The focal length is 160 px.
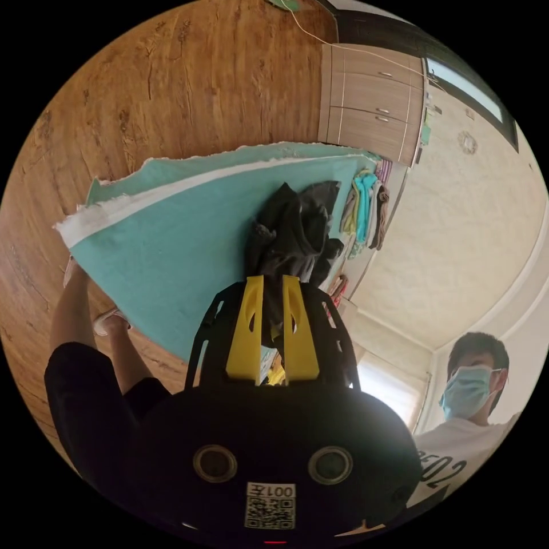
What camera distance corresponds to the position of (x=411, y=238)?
1565 millimetres

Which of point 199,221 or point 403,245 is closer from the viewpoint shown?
point 199,221

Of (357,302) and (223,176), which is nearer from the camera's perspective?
(223,176)

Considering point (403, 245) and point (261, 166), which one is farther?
point (403, 245)

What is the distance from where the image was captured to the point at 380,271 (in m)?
2.135

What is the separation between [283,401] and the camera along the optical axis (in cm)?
4.6

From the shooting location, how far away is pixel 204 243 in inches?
5.15

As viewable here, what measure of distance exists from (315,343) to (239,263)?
0.133 meters

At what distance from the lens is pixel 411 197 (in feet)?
4.208

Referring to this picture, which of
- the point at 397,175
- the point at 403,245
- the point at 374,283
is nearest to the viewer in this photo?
the point at 397,175

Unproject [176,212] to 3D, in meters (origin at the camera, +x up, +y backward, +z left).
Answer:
(0.050, -0.101, 0.076)

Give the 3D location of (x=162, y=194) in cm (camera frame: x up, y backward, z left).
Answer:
(6.2, -9.0, 8.5)

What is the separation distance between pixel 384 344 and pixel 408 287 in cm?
116.9

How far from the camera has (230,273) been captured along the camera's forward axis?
0.173 metres

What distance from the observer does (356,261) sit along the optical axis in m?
2.229

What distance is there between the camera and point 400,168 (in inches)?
46.21

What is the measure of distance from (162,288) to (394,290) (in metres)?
2.832

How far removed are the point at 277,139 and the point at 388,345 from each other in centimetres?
336.4

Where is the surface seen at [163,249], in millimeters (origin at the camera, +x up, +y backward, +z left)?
(22, -103, 87)

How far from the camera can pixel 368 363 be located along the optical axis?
87.66 inches

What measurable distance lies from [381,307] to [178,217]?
312.6 centimetres

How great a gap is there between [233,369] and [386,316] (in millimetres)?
3271

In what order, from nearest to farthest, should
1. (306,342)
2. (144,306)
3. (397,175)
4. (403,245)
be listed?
(306,342), (144,306), (397,175), (403,245)
